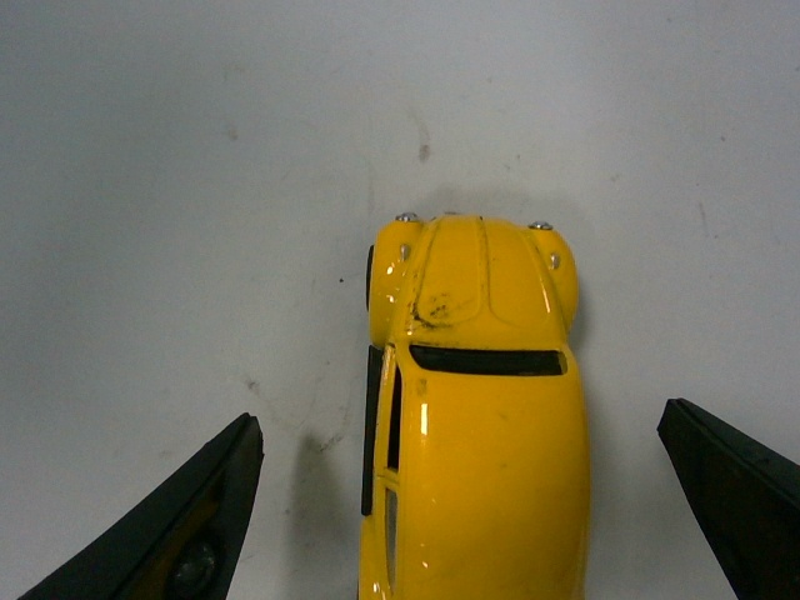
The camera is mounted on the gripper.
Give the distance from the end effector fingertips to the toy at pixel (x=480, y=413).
13 mm.
